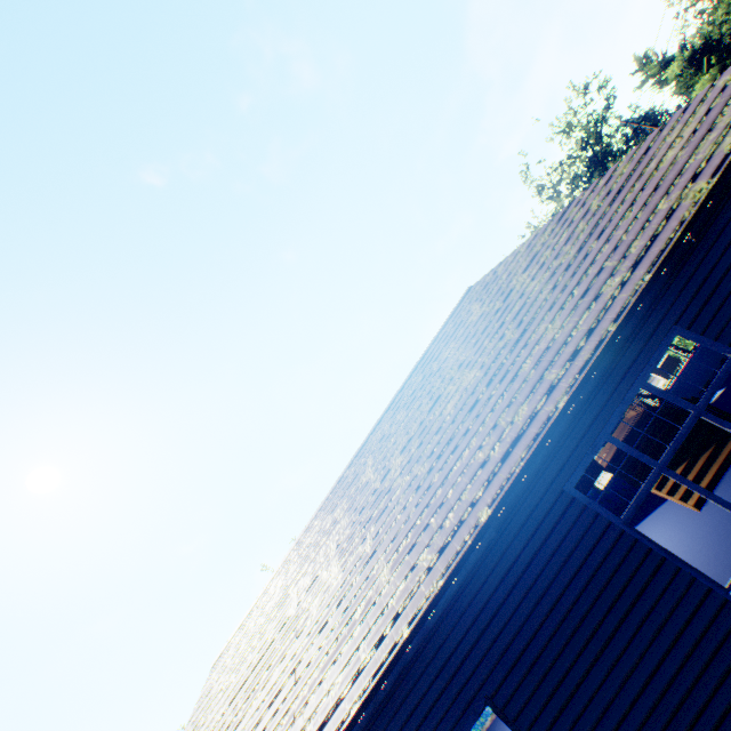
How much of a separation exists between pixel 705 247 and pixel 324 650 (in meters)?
9.40

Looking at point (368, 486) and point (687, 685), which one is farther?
point (368, 486)

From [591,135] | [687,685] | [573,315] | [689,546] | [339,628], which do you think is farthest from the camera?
[591,135]

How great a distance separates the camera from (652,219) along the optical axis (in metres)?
6.11

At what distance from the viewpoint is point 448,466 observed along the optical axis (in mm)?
7031

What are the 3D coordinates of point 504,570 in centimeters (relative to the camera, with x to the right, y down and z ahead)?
(203, 300, 534)

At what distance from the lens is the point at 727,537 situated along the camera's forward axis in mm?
6898

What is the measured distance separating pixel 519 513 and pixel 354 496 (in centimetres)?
553

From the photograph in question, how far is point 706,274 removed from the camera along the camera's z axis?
5.36 meters

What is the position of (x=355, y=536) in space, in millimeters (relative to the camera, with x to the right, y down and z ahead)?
(-230, 4044, 8656)

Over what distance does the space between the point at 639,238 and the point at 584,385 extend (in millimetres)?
2872

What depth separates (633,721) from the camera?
14.5 feet

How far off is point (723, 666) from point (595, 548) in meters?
1.61

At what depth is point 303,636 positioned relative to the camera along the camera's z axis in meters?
8.00

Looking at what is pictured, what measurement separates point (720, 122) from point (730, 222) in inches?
82.1

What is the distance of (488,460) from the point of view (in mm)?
6109

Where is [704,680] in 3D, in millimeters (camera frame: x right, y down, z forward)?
(3970, 3689, 4285)

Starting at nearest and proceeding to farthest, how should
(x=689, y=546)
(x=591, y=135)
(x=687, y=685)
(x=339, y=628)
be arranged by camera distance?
(x=687, y=685), (x=339, y=628), (x=689, y=546), (x=591, y=135)

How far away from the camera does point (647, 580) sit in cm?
471

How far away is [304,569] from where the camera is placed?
33.3 feet

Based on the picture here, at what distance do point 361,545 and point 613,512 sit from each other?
33.6 ft

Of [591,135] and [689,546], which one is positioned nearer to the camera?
[689,546]
